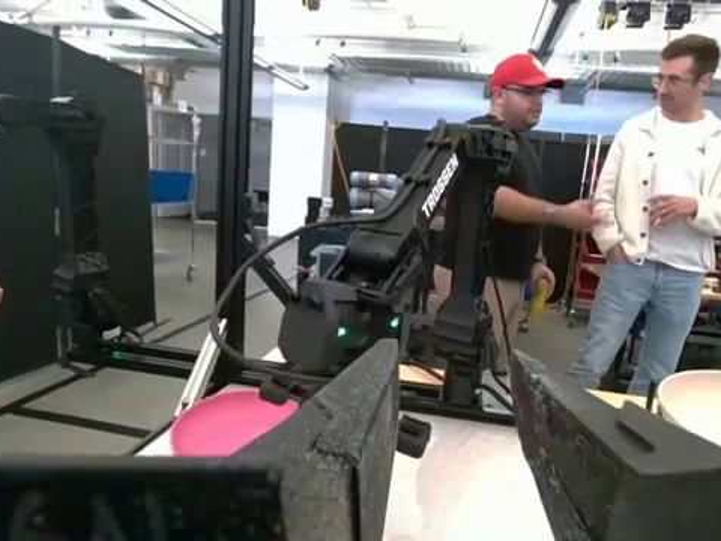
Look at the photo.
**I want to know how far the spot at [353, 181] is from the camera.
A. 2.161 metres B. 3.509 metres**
B

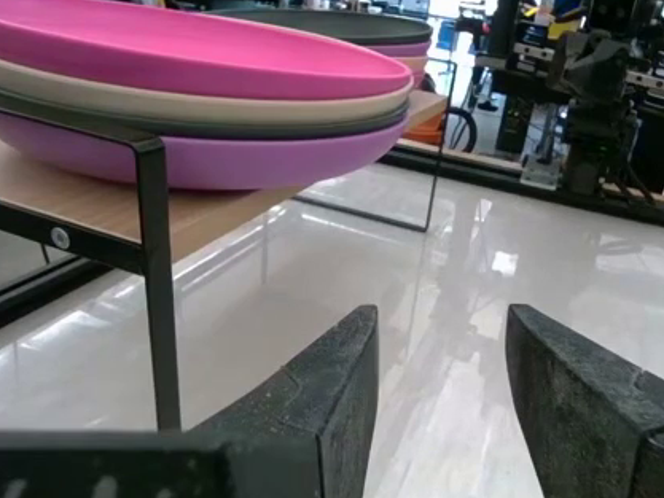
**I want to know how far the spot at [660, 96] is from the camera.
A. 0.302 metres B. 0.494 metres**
B

